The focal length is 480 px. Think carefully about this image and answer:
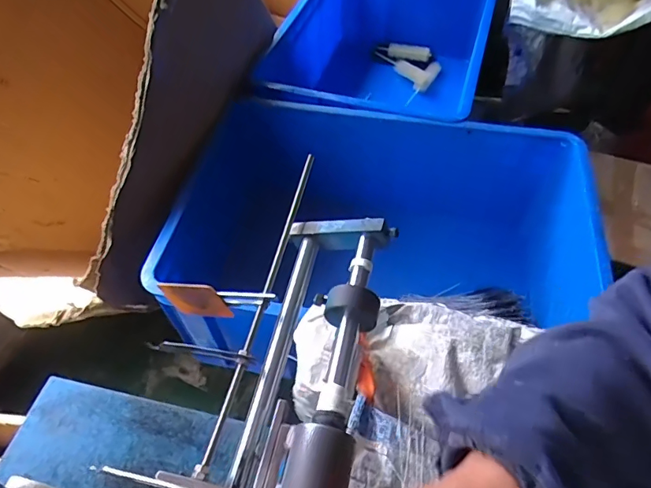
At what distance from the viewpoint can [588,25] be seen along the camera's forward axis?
966 millimetres

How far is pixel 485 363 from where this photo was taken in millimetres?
430

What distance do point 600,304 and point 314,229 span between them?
22.2 cm

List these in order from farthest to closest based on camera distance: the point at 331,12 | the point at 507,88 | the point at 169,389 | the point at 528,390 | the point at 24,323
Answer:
the point at 507,88 > the point at 331,12 > the point at 169,389 > the point at 24,323 > the point at 528,390

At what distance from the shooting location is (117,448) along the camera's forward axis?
1.344 ft

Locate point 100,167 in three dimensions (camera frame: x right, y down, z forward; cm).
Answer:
(-52.1, -17.8, 110.2)

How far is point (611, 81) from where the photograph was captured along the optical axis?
4.000 ft

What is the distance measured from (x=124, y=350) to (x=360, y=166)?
72.3 centimetres

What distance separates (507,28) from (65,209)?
3.637 ft

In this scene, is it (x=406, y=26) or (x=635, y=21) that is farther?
(x=406, y=26)

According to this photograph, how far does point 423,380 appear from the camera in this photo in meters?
0.438

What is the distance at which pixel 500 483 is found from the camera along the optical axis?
20.5 cm

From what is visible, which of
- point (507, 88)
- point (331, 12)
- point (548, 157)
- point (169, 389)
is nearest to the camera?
point (548, 157)

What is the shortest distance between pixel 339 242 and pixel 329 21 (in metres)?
1.010

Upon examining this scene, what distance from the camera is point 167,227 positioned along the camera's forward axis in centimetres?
70.5

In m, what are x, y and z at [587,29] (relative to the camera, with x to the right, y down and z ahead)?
(0.531, -0.435, 0.964)

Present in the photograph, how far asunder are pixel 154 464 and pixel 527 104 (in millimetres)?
1409

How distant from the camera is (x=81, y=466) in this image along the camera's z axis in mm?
403

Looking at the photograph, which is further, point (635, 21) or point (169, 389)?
point (169, 389)

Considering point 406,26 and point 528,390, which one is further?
point 406,26

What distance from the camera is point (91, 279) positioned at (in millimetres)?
652

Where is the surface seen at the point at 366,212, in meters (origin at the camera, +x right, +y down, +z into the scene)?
(0.086, -0.066, 0.990)

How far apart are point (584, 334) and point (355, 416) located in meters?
0.200
